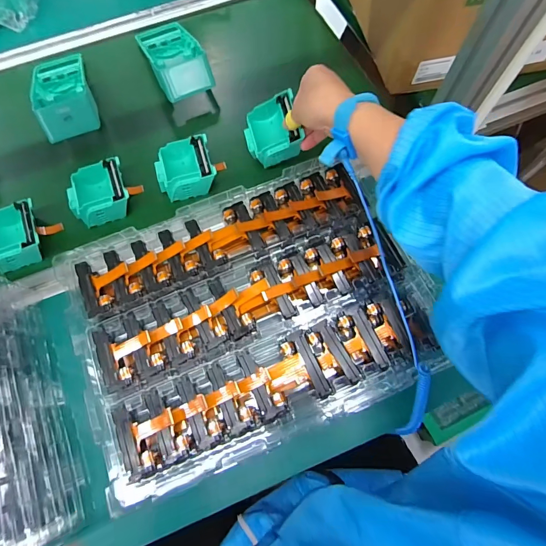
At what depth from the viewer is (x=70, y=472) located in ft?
1.142

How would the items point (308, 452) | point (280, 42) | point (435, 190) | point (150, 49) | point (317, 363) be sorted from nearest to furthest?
point (435, 190) → point (317, 363) → point (308, 452) → point (150, 49) → point (280, 42)

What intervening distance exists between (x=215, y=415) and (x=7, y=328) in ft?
0.785

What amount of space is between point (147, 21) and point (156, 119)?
8.61 inches

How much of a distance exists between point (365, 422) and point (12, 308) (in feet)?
1.424

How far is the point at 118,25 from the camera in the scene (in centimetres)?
62.2

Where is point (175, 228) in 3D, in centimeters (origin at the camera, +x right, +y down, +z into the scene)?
(-11.7, -5.2, 40.6)

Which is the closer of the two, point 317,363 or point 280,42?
point 317,363

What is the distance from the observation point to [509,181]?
26.2cm

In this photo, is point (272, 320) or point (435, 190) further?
point (272, 320)

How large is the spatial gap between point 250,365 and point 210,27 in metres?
0.643

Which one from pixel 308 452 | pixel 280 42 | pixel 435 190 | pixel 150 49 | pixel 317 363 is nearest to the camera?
pixel 435 190

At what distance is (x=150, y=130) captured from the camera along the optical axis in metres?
0.564

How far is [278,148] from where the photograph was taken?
0.467m

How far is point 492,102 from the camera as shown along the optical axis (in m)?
0.453

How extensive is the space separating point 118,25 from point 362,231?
0.596 metres

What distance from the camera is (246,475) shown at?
431mm

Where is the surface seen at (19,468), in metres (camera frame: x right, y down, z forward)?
(-0.220, 0.170, 0.291)

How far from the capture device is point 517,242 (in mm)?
235

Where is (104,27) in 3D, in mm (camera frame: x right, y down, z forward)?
(-308, -448, 623)

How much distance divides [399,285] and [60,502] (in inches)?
16.05

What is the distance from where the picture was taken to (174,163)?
50.6cm

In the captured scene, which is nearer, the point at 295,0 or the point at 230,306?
the point at 230,306
